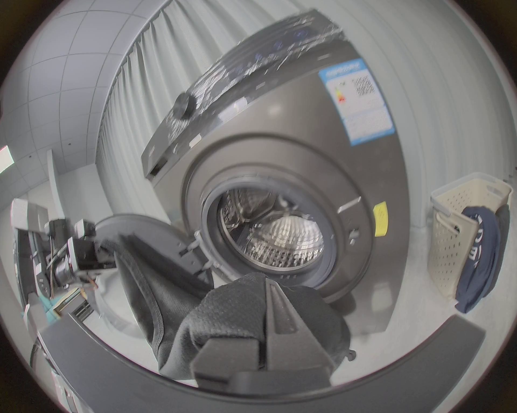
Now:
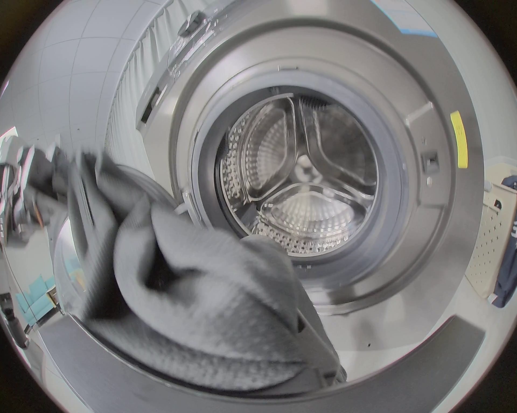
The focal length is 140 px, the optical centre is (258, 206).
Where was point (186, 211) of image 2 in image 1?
[198, 246]
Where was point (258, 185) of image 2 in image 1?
[250, 210]
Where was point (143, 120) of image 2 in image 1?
[152, 174]
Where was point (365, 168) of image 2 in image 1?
hidden
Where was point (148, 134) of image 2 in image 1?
[158, 186]
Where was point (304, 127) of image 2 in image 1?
hidden
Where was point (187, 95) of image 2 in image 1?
[191, 170]
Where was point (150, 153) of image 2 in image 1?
[162, 200]
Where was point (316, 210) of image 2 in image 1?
[297, 228]
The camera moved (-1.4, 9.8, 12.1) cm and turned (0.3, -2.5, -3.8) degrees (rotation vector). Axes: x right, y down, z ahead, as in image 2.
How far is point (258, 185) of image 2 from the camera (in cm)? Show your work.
In image 1: (250, 210)
Lens distortion: small
With the camera's turn undone = (250, 210) rotated by (-0.3, 2.5, 3.8) degrees = (256, 210)
Shift in y = 210 − 185 = 25 px
Pixels from centre = 210 − 206 = 4 px
Depth = (focal length × move down − pixels from centre × move ahead) / shift = (140 × 9.8 − 4 × 12.1) / 25 = (1372 − 48.4) / 25 = 1323.6 / 25 = 52.9 cm
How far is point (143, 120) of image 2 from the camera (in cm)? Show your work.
In image 1: (152, 174)
Lens distortion: too large to triangulate
Depth by eye ≈ 25.2 cm
